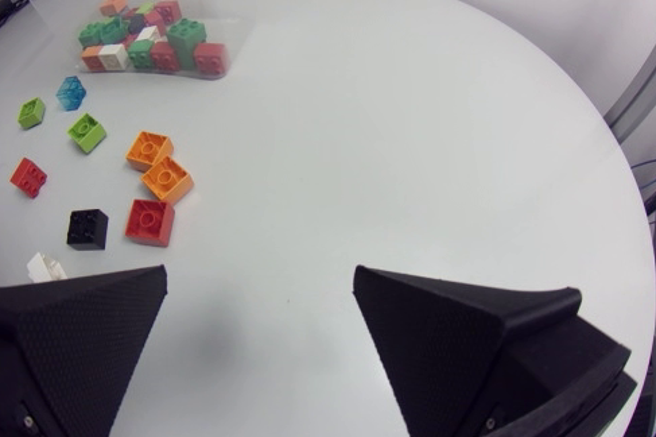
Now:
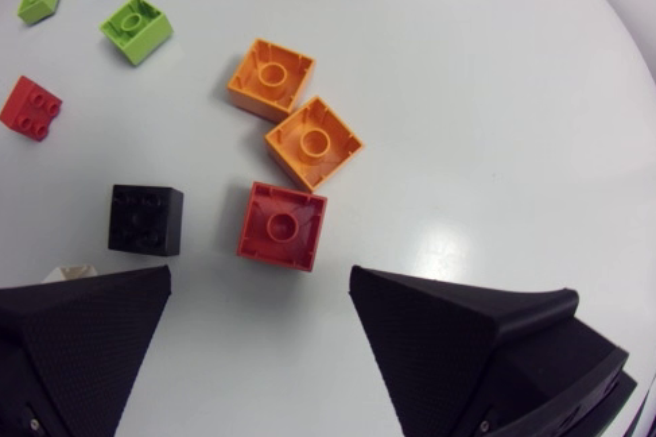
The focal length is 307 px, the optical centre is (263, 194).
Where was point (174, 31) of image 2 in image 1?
[107, 133]
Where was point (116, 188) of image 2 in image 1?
[72, 213]
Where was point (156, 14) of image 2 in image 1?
[96, 123]
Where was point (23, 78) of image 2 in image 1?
[25, 159]
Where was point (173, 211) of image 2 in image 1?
[99, 221]
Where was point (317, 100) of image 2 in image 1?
[167, 157]
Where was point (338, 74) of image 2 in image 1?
[190, 143]
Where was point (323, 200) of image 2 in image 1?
[166, 203]
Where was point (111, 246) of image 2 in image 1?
[68, 241]
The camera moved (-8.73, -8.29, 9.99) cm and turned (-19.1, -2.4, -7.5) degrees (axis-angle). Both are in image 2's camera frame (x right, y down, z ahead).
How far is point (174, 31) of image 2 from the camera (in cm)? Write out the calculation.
In image 1: (107, 133)
Lens distortion: too large to triangulate
Depth ≈ 16.6 cm
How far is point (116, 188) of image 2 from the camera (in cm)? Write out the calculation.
In image 1: (72, 213)
Lens distortion: too large to triangulate
Depth ≈ 13.4 cm
